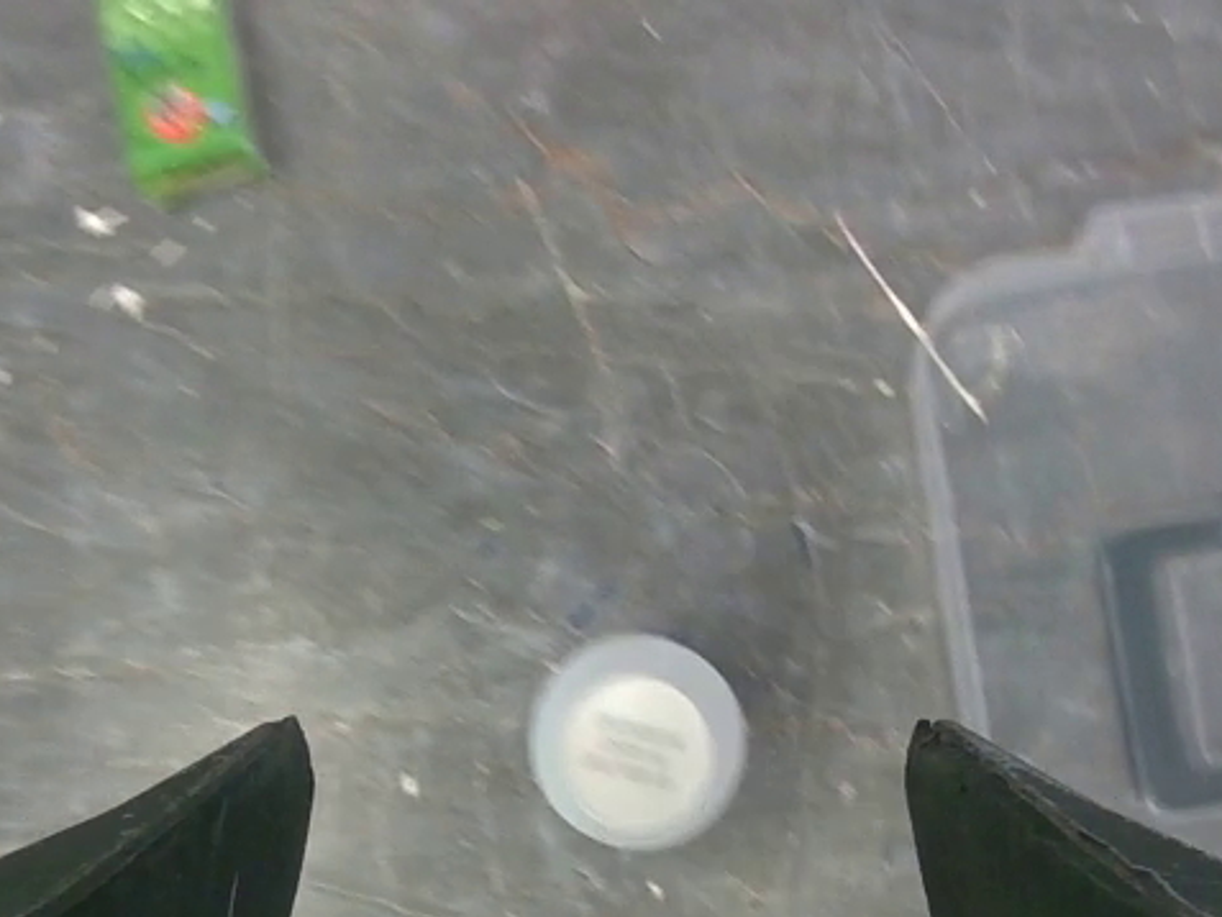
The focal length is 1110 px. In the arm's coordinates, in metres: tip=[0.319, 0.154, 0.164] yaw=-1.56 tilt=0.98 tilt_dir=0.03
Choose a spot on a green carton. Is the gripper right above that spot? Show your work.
Green carton: at (165, 88)
Spot straight below the gripper: (623, 732)
Gap right in the picture ≈ -0.123 m
Gap up in the picture ≈ 0.172 m
Picture right, in the arm's axes = (cos(yaw), sin(yaw)) = (cos(-1.56), sin(-1.56)) = (0.011, -1.000)
Picture up, in the arm's axes = (-sin(yaw), cos(yaw)) = (1.000, 0.011)
Move = gap right · picture right + gap up · picture up = -0.123 · (0.011, -1.000) + 0.172 · (1.000, 0.011) = (0.171, 0.125) m
Target = tip + move = (0.319, 0.154) + (0.171, 0.125) = (0.490, 0.279) m
Distance to move = √(0.171² + 0.125²) = 0.212 m
Lined up (within 0.02 m)? 0.212 ≥ 0.02, so no
